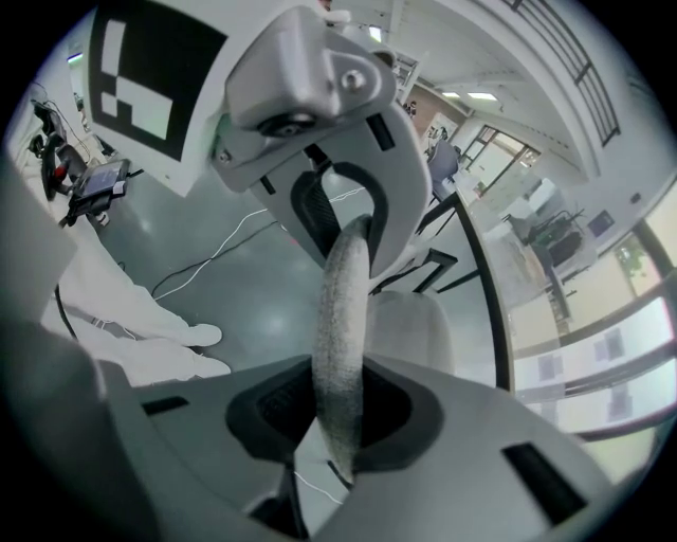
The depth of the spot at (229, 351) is 65.3 centimeters.
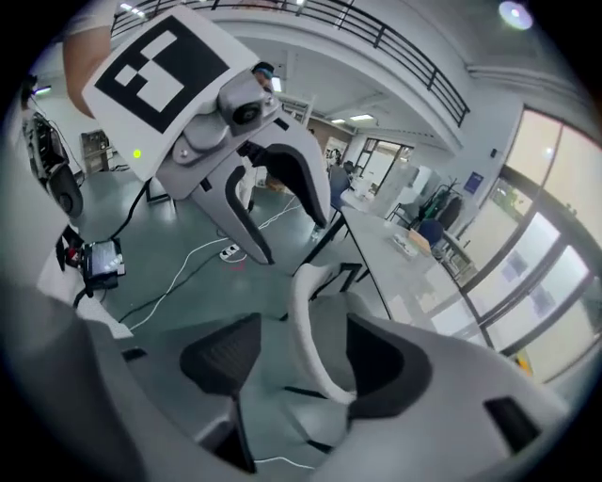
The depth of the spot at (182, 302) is 76.0 centimeters.
